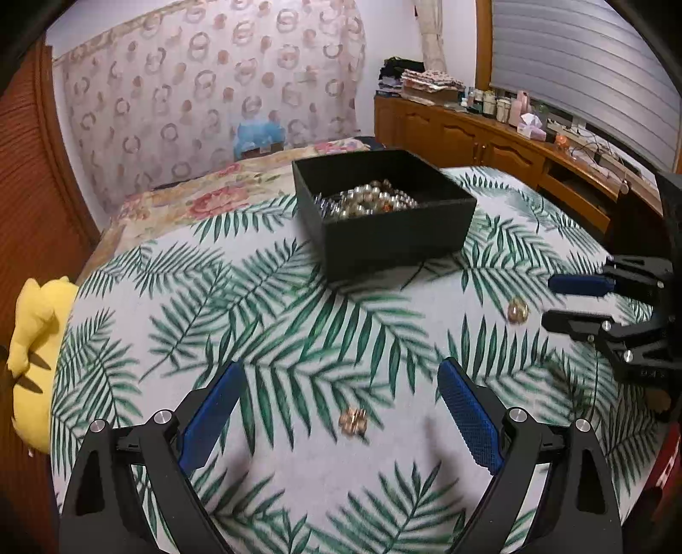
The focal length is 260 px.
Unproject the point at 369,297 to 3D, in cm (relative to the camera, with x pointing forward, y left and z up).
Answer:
(19.0, -2.1, -0.5)

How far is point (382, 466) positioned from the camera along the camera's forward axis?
0.371 feet

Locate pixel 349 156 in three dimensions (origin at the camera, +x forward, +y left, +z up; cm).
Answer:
(24.9, -1.0, 14.0)

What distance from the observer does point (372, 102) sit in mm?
1799

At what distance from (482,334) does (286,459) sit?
150 millimetres

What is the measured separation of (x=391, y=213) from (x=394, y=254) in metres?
0.04

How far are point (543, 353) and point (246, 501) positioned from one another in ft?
0.71

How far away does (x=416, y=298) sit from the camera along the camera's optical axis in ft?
0.62

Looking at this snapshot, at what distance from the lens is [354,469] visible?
0.11 m

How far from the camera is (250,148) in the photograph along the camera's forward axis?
1.60m

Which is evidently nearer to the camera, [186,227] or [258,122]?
[186,227]

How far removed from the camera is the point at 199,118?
1366 mm

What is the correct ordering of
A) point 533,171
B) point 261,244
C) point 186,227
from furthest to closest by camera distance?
point 533,171, point 186,227, point 261,244

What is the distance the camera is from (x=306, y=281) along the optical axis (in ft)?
0.67

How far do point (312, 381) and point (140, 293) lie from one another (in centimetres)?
19.0

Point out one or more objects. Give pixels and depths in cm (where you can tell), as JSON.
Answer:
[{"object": "black open box", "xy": [397, 239], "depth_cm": 18.5}, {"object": "yellow plush toy", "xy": [36, 341]}, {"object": "wooden cabinet", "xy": [489, 140], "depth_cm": 104.6}]

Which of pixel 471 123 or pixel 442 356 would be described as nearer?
pixel 442 356

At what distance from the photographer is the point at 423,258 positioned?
21.1 centimetres
